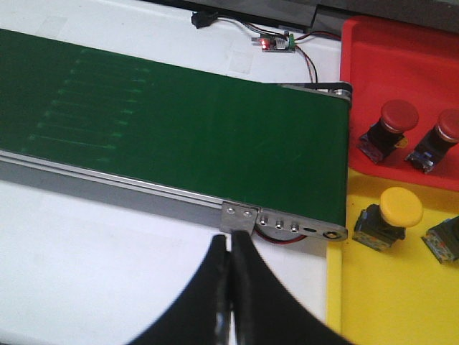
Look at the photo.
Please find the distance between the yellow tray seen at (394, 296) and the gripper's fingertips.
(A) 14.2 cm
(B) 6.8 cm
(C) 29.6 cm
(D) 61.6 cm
C

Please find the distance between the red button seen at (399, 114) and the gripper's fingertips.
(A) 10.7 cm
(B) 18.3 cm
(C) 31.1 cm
C

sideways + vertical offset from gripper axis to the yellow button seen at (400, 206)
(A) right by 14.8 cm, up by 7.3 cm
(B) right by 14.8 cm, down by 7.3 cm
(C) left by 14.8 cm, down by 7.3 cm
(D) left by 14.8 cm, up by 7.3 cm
B

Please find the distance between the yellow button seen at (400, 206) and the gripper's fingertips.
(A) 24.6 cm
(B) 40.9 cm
A

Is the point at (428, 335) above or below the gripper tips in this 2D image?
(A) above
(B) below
B

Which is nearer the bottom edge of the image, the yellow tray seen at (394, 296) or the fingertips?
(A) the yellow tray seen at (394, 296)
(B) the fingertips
A

